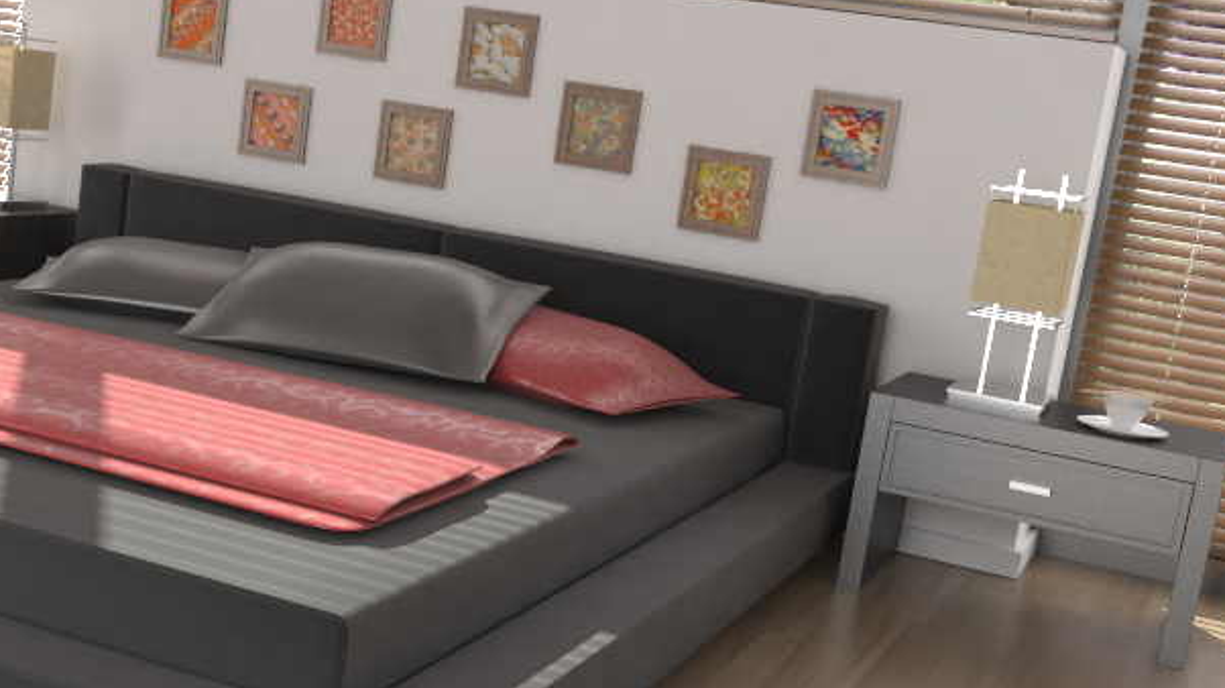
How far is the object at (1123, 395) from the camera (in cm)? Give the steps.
Edge pixels: (1078, 395), (1163, 398)
Actual span ≈ 17.3 cm
Span in pixels = √((1163 − 1078)² + (398 − 395)²) = 85 px
Focal length ≈ 1800 px
Distance = focal length × actual span / span in pixels = 1800 × 17.3 / 85 = 366.4 cm
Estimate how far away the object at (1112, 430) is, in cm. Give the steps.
Edge pixels: (1076, 420), (1167, 434)
Actual span ≈ 18.8 cm
Span in pixels = √((1167 − 1076)² + (434 − 420)²) = 92 px
Distance = focal length × actual span / span in pixels = 1800 × 18.8 / 92 = 367.8 cm
